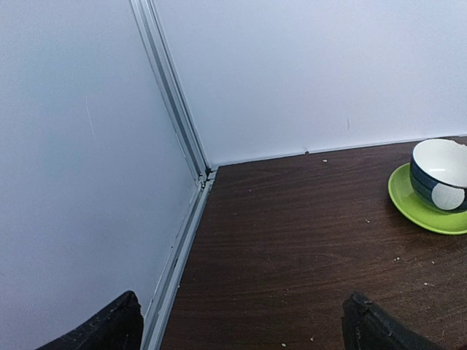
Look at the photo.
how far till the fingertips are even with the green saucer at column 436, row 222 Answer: Approximately 5.1 inches.
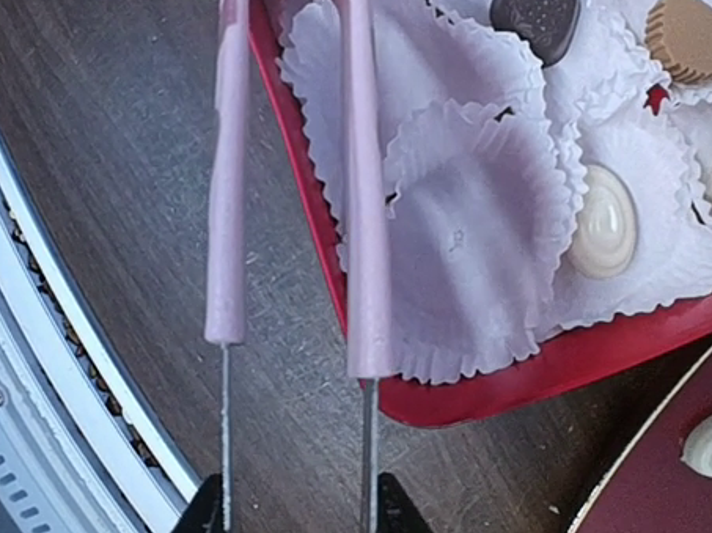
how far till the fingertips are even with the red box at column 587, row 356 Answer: Approximately 1.4 inches.
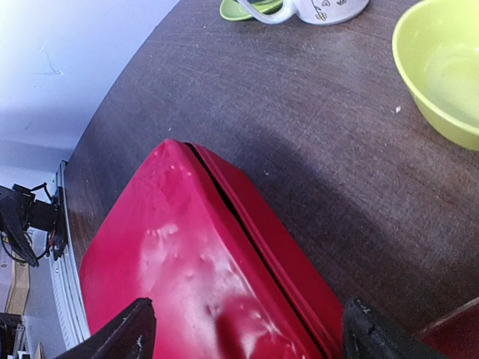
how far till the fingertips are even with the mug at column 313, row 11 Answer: Approximately 7.3 inches.
